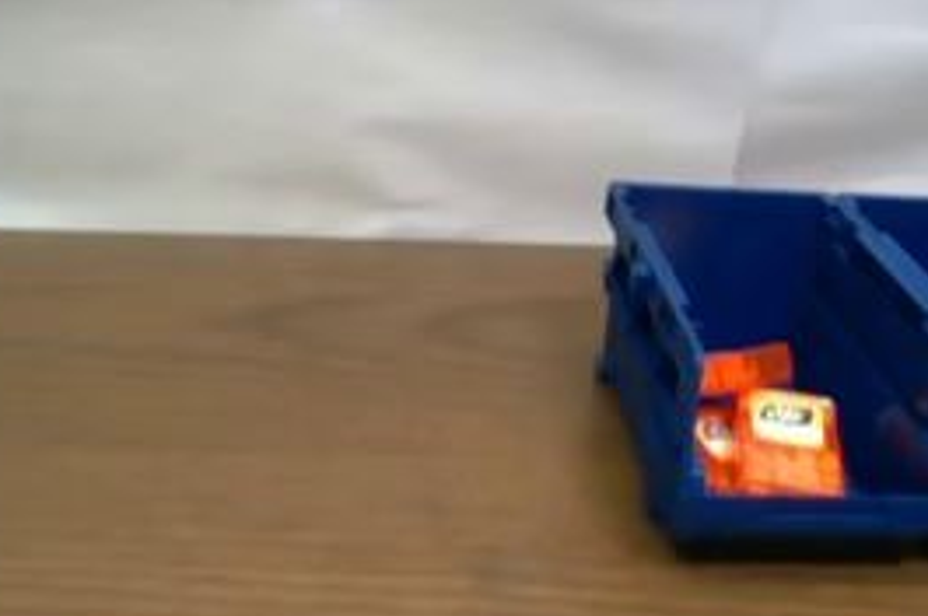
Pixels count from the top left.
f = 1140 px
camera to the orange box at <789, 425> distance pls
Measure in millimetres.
413 mm
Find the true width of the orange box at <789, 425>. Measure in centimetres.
3.6 cm
